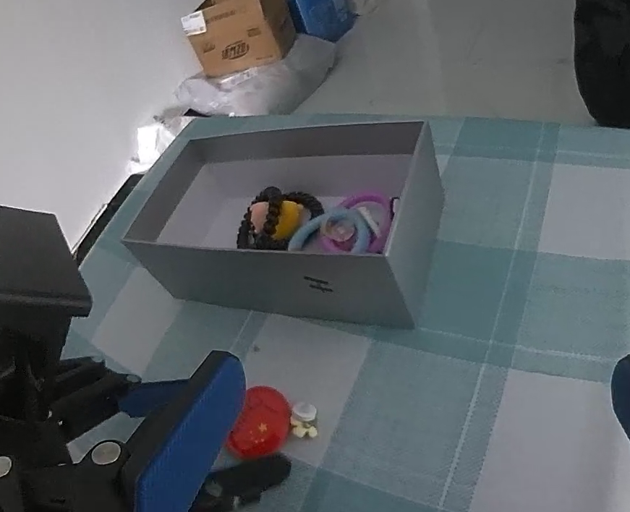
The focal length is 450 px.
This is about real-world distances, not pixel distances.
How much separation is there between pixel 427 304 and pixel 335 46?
1.22 metres

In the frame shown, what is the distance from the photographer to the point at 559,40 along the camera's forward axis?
1.02m

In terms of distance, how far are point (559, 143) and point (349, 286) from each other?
0.18 meters

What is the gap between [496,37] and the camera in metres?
1.12

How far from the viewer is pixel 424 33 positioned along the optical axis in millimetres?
1254

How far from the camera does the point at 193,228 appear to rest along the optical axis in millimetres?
324

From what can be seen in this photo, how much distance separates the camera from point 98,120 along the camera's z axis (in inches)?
41.54

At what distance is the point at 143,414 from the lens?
0.23 m

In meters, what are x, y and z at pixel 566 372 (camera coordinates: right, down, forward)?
(0.113, 0.056, 0.178)

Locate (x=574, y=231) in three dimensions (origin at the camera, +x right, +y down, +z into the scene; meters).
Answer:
(0.145, -0.013, 0.220)

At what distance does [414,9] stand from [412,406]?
5.081 ft

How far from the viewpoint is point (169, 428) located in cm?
8.2

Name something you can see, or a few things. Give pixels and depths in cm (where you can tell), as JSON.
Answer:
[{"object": "checked tablecloth", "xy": [492, 377], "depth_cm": 19.3}, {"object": "black bead bracelet", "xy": [270, 217]}, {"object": "badge", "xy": [257, 424], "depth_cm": 21.7}]

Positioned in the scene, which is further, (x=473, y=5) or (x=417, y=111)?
(x=473, y=5)

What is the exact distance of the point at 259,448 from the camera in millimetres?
210

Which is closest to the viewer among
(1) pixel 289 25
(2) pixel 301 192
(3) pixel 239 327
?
(3) pixel 239 327

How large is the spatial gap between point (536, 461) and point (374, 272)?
0.365ft

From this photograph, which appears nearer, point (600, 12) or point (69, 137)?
point (600, 12)
